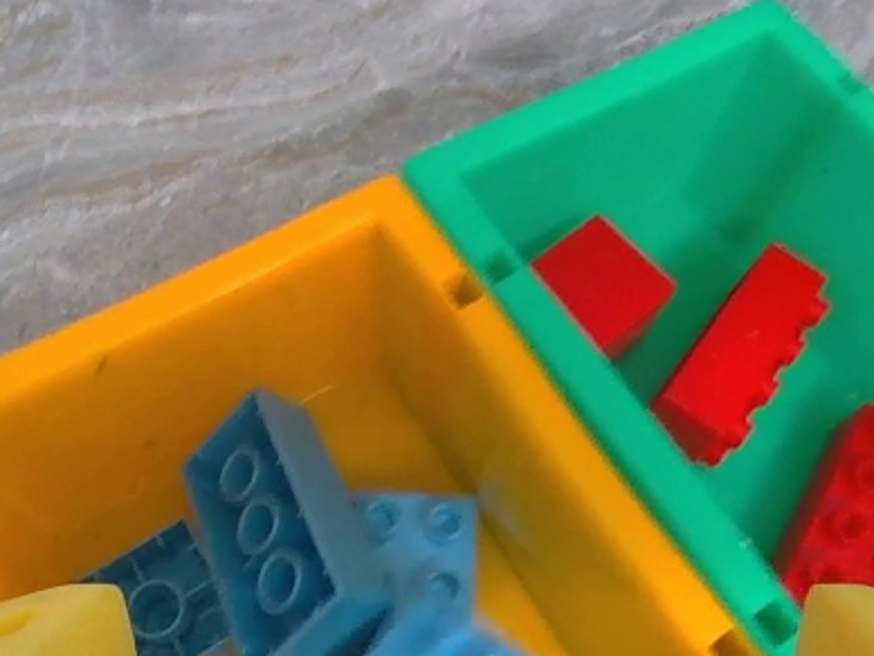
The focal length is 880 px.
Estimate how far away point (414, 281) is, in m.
0.196
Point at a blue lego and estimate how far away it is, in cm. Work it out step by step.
Position in the image: (293, 556)
Edge pixels: (210, 559), (358, 513)
Span in pixels = √((358 - 210)² + (559 - 513)²) = 155 px
Real span ≈ 3.6 cm
Depth = focal length × real span / span in pixels = 880 × 3.6 / 155 = 20.4 cm
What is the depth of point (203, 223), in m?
0.282
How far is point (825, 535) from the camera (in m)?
0.230
